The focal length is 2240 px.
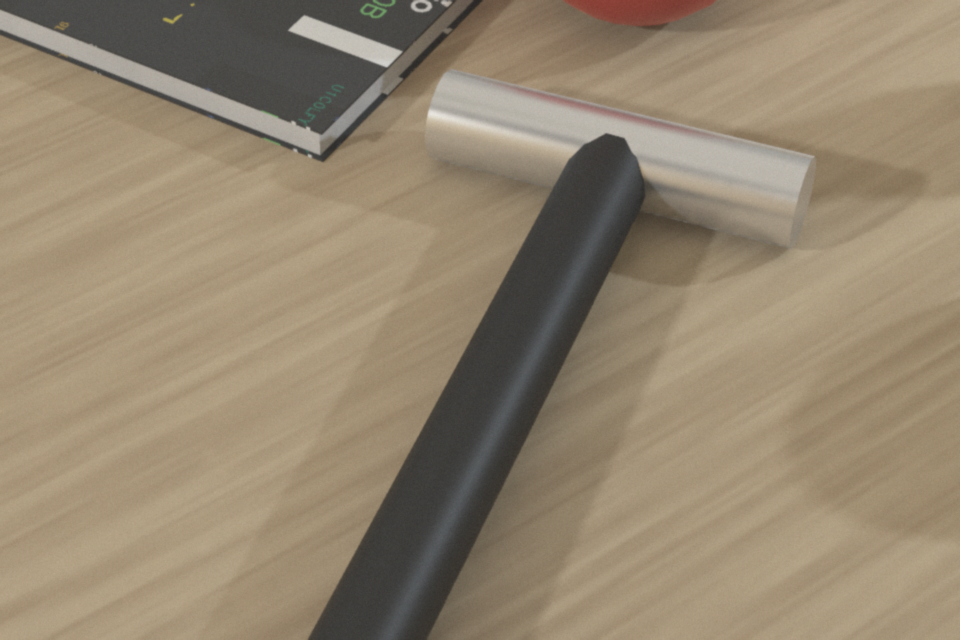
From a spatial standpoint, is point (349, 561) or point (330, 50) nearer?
point (349, 561)

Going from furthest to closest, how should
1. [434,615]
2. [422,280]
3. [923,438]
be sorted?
1. [422,280]
2. [923,438]
3. [434,615]

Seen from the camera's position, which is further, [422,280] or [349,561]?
[422,280]

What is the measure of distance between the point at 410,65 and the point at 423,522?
210mm

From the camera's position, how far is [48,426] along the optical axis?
0.589 m

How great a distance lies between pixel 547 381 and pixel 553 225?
0.169 feet

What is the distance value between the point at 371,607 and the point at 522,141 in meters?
0.178

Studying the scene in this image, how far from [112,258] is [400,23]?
0.410 feet

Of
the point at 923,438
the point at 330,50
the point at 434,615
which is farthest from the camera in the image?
the point at 330,50

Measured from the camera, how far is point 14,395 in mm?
597

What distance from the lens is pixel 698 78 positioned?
69.7 cm

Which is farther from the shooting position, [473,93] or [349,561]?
[473,93]

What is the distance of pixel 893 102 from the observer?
27.13 inches

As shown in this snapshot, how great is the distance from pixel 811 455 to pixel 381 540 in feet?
0.404

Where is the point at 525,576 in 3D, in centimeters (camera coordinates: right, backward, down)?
(1.1, -55.4, 6.3)

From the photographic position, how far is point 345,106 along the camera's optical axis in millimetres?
667

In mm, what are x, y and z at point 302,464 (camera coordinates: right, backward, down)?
(-46, -580, 37)

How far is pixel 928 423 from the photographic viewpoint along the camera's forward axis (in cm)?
59.2

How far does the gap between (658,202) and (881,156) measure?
0.079 meters

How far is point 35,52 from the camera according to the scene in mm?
704

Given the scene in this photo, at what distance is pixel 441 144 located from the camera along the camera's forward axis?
0.652 metres

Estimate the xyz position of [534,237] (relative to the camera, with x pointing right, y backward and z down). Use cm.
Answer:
(1.5, -60.9, -2.2)

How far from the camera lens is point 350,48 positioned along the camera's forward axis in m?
0.687
